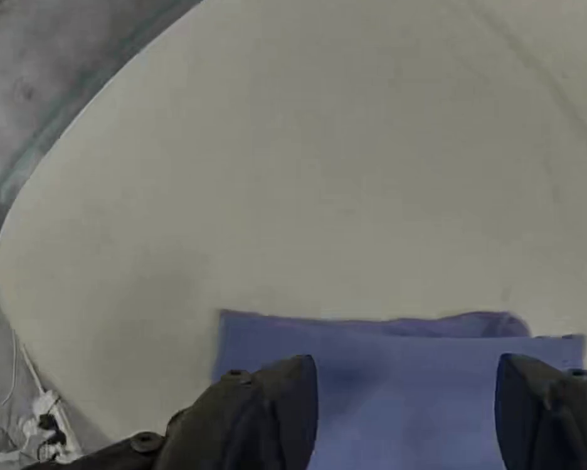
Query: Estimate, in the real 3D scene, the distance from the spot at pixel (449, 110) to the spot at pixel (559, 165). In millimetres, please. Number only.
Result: 130
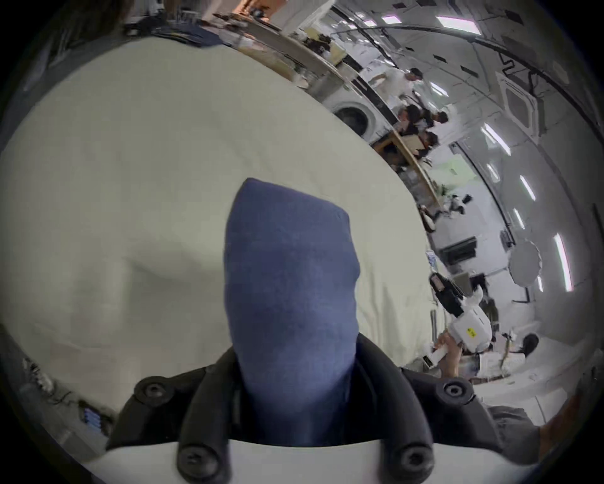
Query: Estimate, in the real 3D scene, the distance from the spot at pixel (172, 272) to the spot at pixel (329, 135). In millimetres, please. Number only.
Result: 649
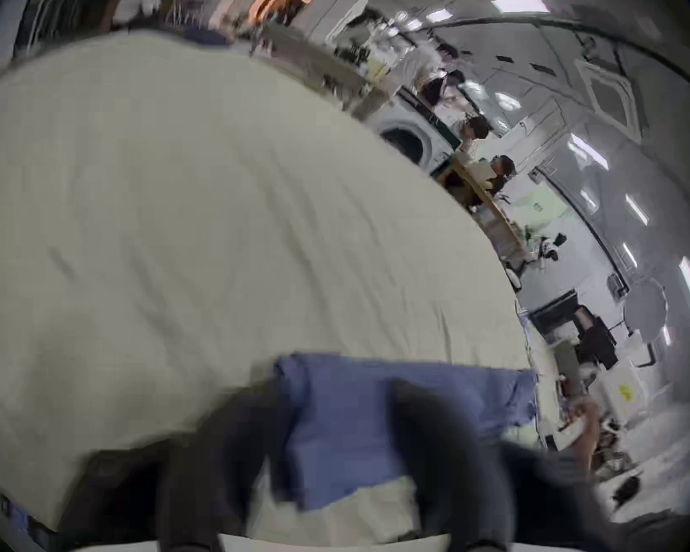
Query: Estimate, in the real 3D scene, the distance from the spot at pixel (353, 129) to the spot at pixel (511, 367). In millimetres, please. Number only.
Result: 848
